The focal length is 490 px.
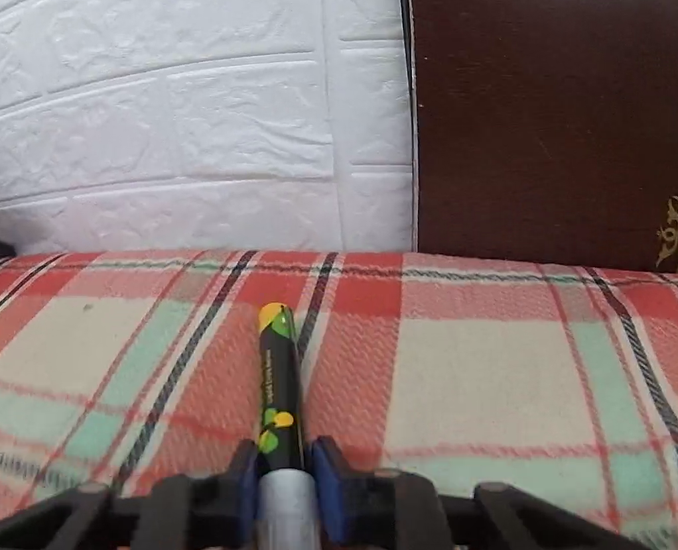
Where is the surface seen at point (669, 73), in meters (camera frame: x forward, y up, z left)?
(0.209, 0.115, -0.180)

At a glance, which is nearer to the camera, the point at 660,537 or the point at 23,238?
the point at 660,537

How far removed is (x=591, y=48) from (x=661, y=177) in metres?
0.083

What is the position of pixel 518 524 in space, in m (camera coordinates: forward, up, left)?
(0.071, -0.040, -0.031)

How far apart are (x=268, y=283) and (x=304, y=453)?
14.0cm

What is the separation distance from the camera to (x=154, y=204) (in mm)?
319

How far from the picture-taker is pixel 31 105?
0.954 feet

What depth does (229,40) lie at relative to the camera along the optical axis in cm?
26.2

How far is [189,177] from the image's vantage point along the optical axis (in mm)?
307

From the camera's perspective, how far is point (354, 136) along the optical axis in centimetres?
28.1

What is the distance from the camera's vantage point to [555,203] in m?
0.260

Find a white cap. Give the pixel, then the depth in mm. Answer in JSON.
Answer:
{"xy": [290, 529], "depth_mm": 102}

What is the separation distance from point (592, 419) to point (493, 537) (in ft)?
0.359

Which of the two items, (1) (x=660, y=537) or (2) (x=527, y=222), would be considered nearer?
(1) (x=660, y=537)

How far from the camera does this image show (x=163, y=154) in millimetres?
301

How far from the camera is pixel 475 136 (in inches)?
10.01

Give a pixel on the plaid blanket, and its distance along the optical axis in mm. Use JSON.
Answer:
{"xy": [478, 387], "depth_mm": 179}

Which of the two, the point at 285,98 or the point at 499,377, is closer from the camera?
the point at 499,377

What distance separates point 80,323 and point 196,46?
0.569 feet
